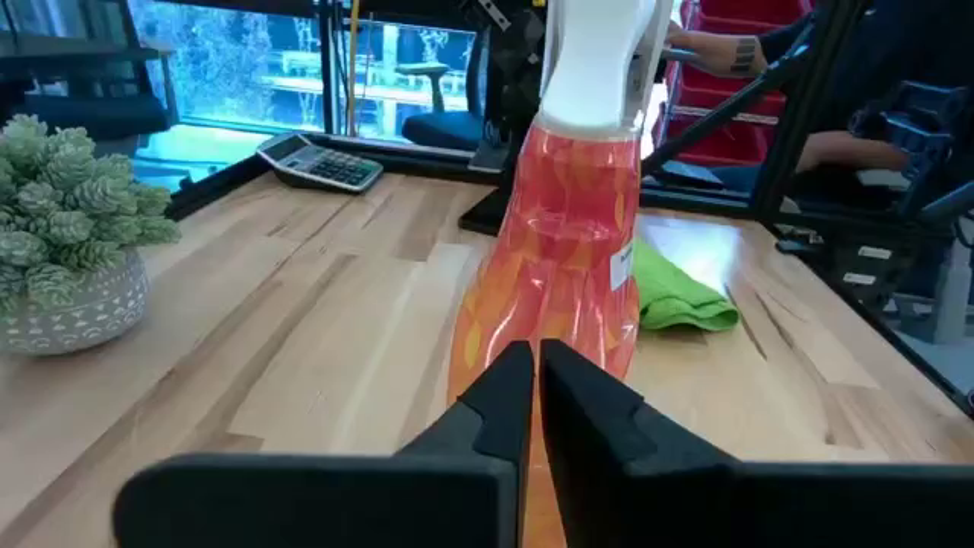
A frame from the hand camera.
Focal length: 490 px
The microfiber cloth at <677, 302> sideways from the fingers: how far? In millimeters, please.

Right: 147 mm

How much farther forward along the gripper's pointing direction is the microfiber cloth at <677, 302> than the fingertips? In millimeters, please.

290 mm

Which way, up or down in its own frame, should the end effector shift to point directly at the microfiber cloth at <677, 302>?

Down

